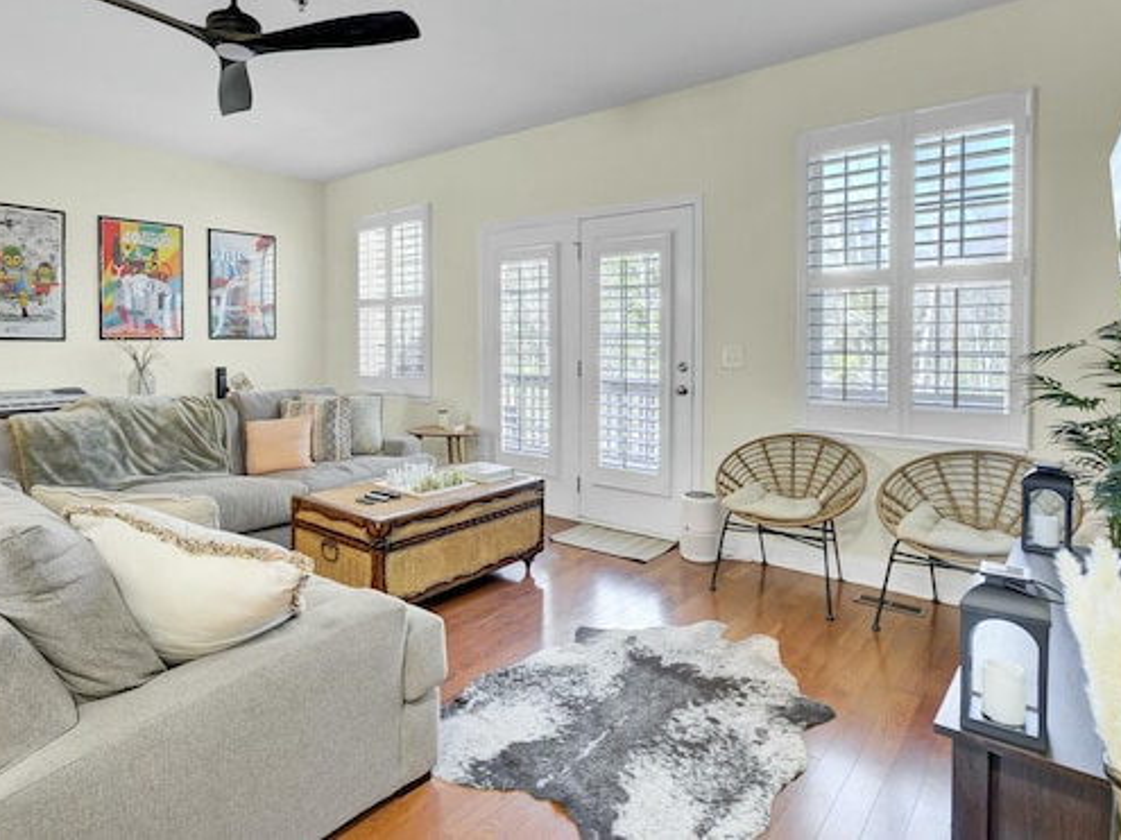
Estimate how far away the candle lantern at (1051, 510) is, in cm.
229.3
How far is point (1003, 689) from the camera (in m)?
1.272
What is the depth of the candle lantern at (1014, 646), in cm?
130.1
